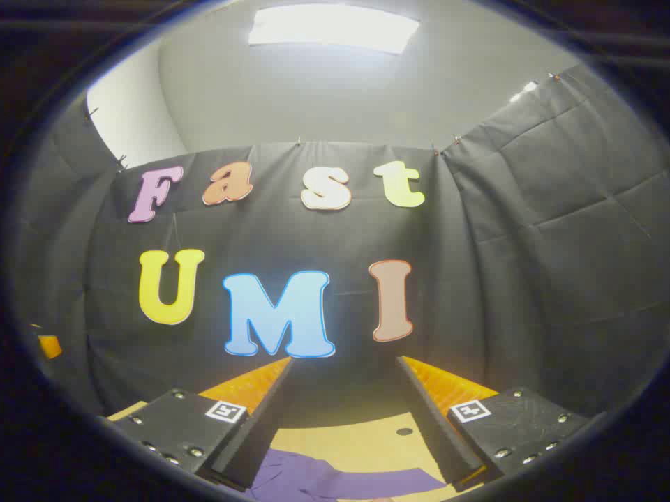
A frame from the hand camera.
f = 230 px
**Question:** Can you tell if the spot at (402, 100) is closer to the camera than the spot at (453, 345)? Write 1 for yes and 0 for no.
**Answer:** 0

